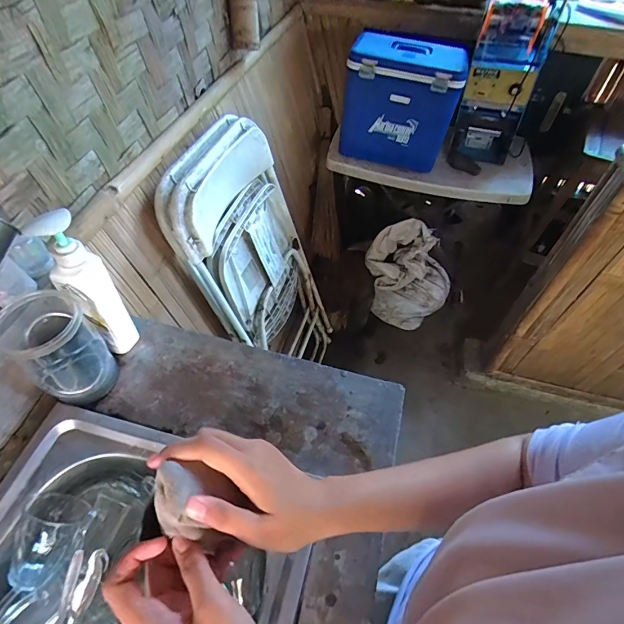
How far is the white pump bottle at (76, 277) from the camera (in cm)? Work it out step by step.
Edge pixels: (38, 216), (129, 351)
Physical size ~ 22.5 cm
Apparent size = sqrt((129 - 38)**2 + (351 - 216)**2) = 163 px
Focal length ~ 390 px
Depth = focal length * physical size / apparent size = 390 * 22.5 / 163 = 53.8 cm
